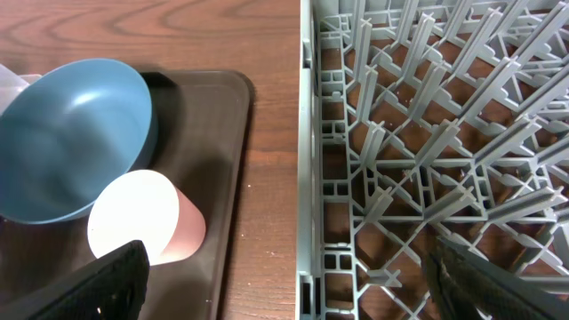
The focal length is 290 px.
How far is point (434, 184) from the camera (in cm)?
27.1
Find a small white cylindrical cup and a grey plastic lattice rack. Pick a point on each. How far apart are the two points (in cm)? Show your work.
Small white cylindrical cup: pixel (143, 212), depth ≈ 22.4 cm
Grey plastic lattice rack: pixel (504, 35), depth ≈ 32.4 cm
Offset across the image ≈ 40.3 cm
Depth offset = 32.4 - 22.4 = 10.0 cm
Total distance = sqrt(offset across the image^2 + depth offset^2) = sqrt(40.3^2 + 10.0^2) = 41.5 cm
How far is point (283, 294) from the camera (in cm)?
26.6
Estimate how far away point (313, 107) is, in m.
0.25
